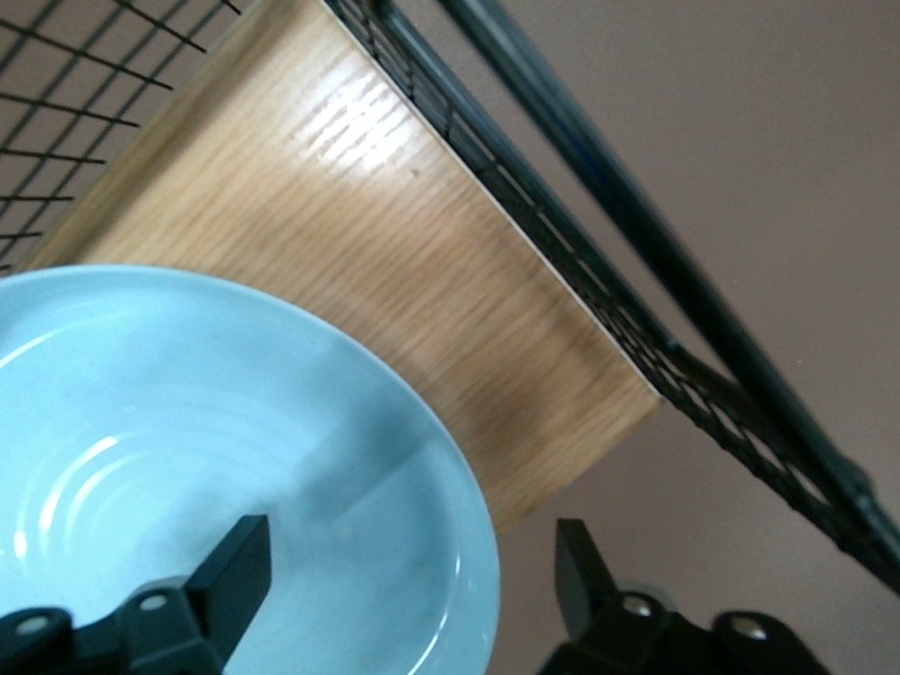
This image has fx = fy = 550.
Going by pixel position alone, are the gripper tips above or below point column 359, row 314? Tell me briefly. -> The gripper tips appear below point column 359, row 314 in the frame.
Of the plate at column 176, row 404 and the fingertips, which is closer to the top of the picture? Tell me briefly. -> The plate at column 176, row 404 is closer to the top edge than the fingertips.
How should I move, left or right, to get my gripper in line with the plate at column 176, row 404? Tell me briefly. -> Left, judging by the image.
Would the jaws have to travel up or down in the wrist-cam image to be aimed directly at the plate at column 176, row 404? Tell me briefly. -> Up, as the camera sees it.
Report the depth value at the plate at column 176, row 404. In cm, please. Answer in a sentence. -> The depth is 15.0 cm.
